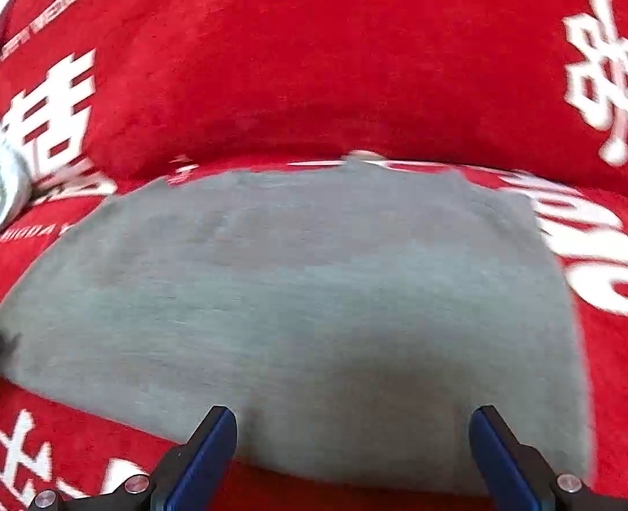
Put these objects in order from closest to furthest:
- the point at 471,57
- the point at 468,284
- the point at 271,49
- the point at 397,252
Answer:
the point at 468,284 → the point at 397,252 → the point at 471,57 → the point at 271,49

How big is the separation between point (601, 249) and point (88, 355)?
397mm

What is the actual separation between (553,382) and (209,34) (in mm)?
465

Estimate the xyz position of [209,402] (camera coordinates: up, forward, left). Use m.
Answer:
(-0.068, 0.154, 0.052)

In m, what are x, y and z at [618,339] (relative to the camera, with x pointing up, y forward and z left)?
(-0.042, 0.150, -0.182)

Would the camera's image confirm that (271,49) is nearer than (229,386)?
No

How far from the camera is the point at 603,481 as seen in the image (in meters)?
0.091

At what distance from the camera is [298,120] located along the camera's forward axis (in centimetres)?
38.2

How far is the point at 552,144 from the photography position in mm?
311

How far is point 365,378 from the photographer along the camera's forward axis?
15.0 centimetres

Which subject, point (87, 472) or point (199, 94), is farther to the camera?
point (199, 94)

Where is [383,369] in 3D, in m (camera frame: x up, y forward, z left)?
(-0.051, 0.152, -0.031)

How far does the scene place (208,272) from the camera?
24.0 cm

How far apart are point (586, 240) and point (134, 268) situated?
1.236 ft

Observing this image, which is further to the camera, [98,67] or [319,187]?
[98,67]

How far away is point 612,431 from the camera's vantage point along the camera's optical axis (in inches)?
4.27

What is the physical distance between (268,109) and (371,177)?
0.150 metres

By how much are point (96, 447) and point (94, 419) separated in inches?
0.72

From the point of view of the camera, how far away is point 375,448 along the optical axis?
4.93 inches

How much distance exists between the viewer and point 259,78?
0.361m

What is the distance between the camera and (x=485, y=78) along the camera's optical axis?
29.8 cm

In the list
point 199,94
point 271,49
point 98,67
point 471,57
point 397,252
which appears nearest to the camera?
point 397,252

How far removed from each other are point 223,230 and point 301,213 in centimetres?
6.4
